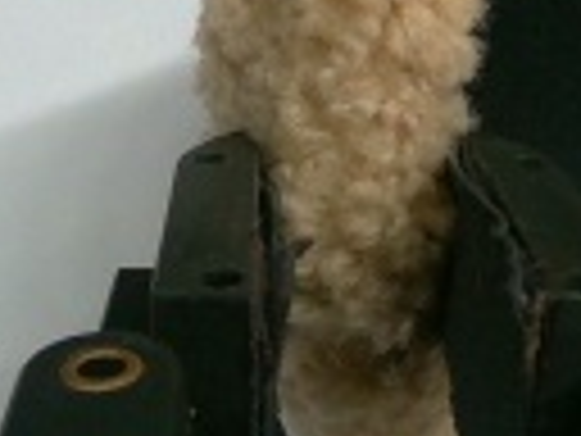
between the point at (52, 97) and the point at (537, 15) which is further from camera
the point at (52, 97)

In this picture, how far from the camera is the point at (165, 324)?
78 mm

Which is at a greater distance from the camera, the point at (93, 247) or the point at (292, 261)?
the point at (93, 247)

